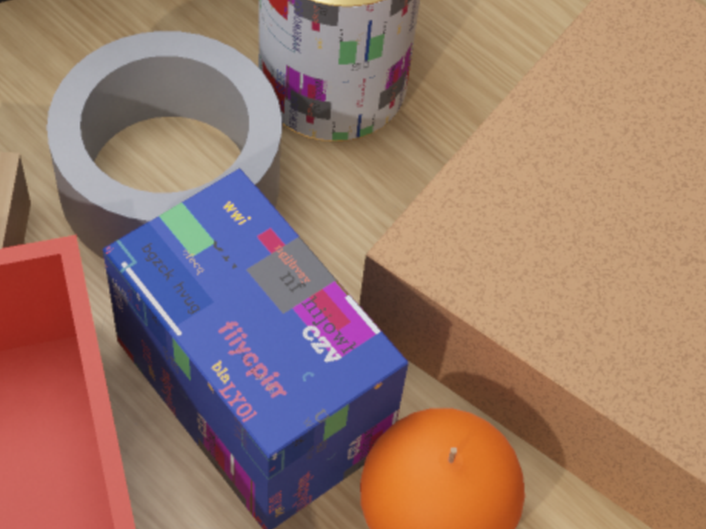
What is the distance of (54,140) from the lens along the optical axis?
26.87 inches

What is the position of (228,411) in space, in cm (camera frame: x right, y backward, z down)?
(-4.8, -58.8, 5.6)

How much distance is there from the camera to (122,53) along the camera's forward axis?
2.328 feet

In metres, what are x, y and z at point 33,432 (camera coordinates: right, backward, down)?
(-0.138, -0.660, 0.073)

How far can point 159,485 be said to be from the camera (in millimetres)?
654

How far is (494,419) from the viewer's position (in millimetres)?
677

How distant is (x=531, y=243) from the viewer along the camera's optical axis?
2.135 ft

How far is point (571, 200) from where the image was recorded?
0.66m

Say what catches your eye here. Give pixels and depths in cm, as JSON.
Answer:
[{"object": "box", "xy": [254, 346], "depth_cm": 59.8}, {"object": "can", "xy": [339, 5], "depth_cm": 65.7}]

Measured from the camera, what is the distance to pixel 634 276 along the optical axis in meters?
0.65

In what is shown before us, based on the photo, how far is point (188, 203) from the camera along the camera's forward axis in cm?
62.9
